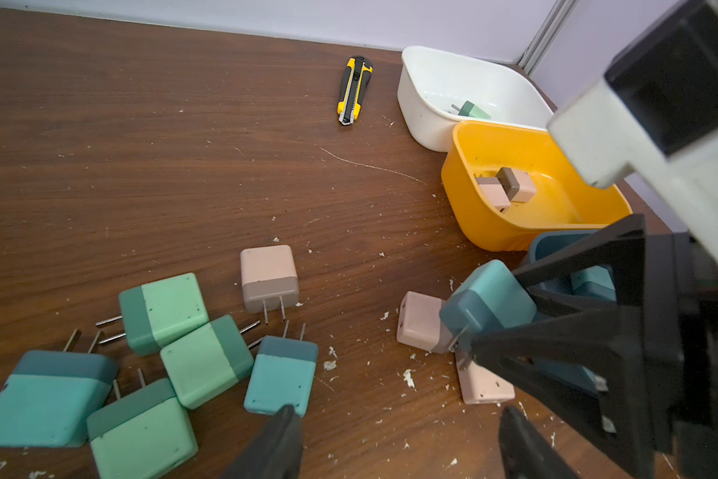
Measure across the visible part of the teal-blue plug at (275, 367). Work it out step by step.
Real size ≈ 4.0 cm
Opposite edges: (254, 363), (313, 376)
Apparent size = √((313 − 254)² + (376 − 363)²) = 60 px
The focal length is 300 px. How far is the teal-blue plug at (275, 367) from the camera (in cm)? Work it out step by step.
Distance = focal length × real size / apparent size = 300 × 4.0 / 60 = 20.0 cm
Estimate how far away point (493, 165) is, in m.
0.456
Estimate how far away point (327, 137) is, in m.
0.389
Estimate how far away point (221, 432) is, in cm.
20.4
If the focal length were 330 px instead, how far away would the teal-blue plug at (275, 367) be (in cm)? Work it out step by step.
Distance = focal length × real size / apparent size = 330 × 4.0 / 60 = 22.0 cm
